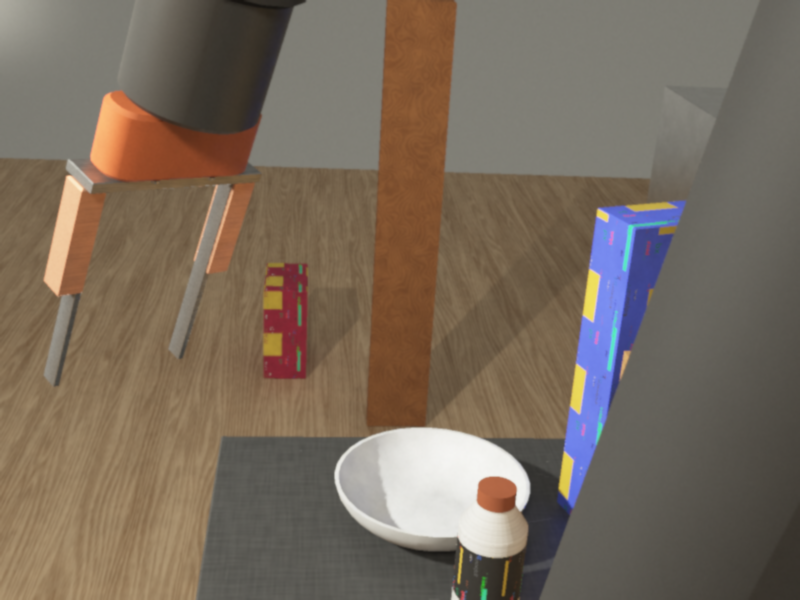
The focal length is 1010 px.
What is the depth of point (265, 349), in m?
3.056
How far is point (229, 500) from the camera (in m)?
0.913
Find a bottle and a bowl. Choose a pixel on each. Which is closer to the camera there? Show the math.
Bottle: at (490, 544), depth ≈ 74.9 cm
Bowl: at (420, 483), depth ≈ 94.6 cm
Depths: 74.9 < 94.6
Closer: bottle
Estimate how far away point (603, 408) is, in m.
0.850
